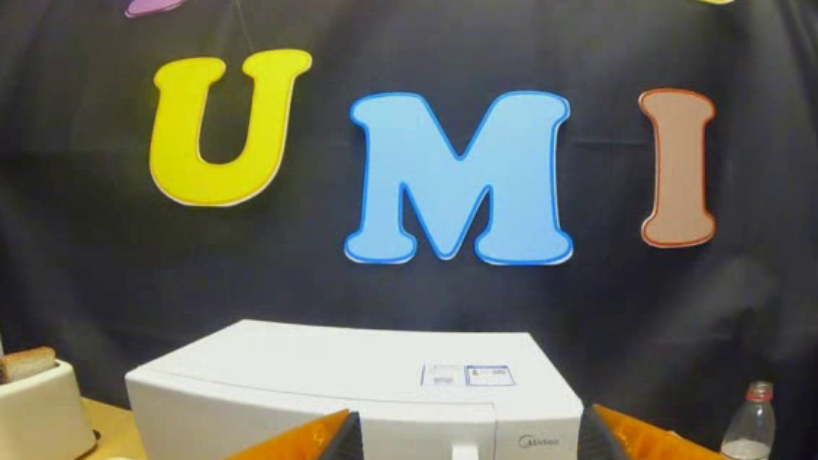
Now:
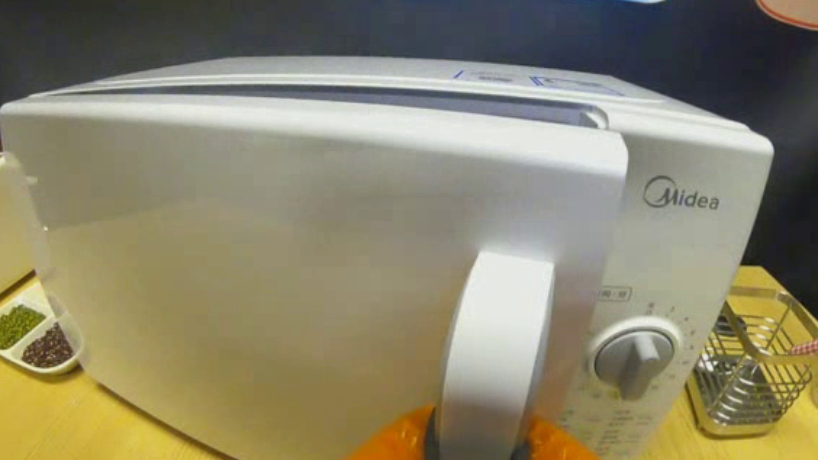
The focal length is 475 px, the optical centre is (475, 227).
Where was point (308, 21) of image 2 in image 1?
[300, 280]
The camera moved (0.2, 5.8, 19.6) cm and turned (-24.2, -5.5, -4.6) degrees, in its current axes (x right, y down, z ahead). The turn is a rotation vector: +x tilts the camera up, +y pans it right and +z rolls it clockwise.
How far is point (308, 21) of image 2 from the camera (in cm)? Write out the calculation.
In image 1: (300, 280)
Lens distortion: too large to triangulate
Depth by eye ≈ 48.9 cm
